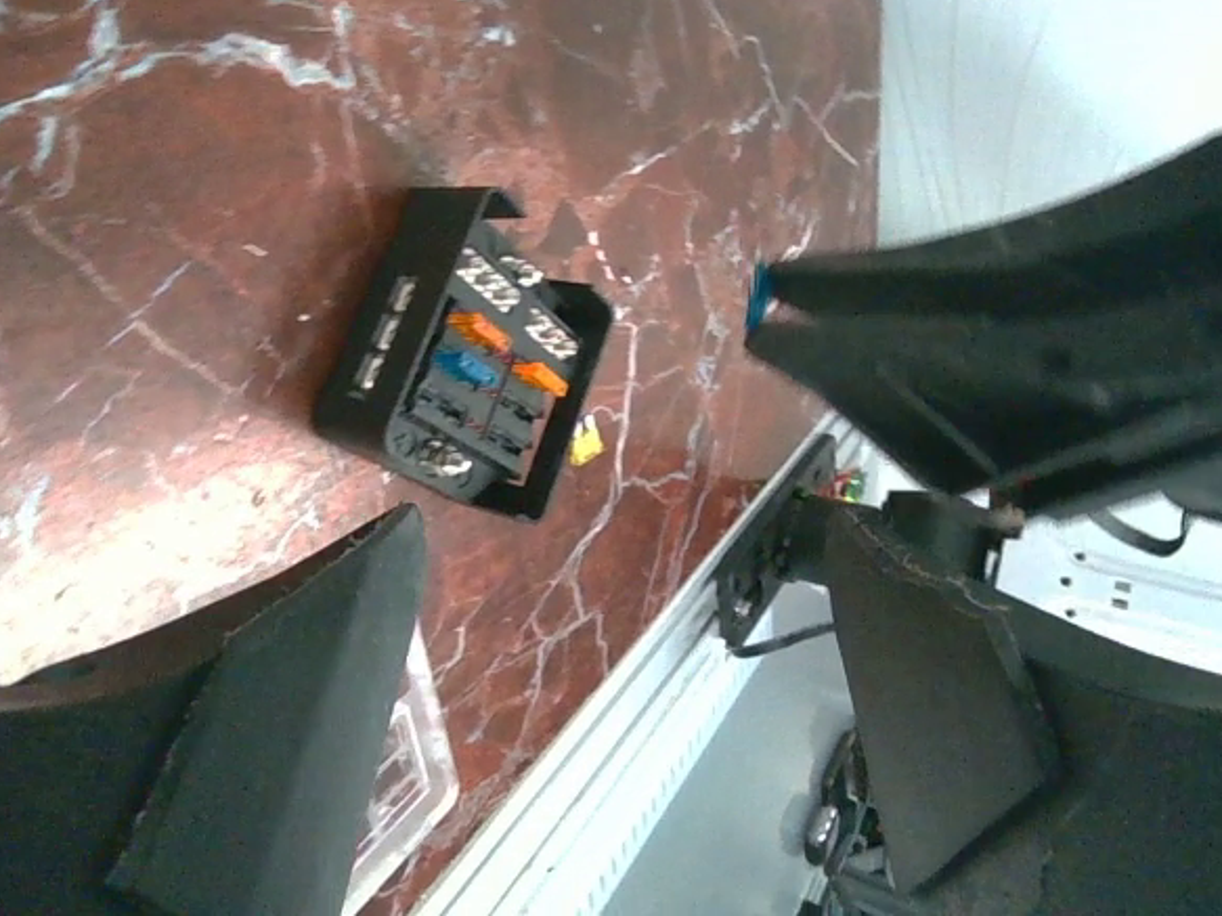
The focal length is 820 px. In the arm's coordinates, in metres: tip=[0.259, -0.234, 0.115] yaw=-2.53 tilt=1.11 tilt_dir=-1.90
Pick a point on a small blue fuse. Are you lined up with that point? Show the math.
Small blue fuse: pixel (464, 365)
Where the gripper would land if lowered vertically: (201, 408)
Error right in the image ≈ 0.064 m
Error up in the image ≈ 0.000 m
Image right, in the arm's axes = (cos(yaw), sin(yaw)) = (cos(-2.53), sin(-2.53)) = (-0.819, -0.574)
Image up, in the arm's axes = (-sin(yaw), cos(yaw)) = (0.574, -0.819)
Move = error right × image right + error up × image up = 0.064 × (-0.819, -0.574) + 0.000 × (0.574, -0.819) = (-0.052, -0.037) m
Target = tip + move = (0.259, -0.234) + (-0.052, -0.037) = (0.207, -0.271) m
Length of the move = √((-0.052)² + (-0.037)²) = 0.064 m
Lined up (within 0.02 m)? 0.064 ≥ 0.02, so no
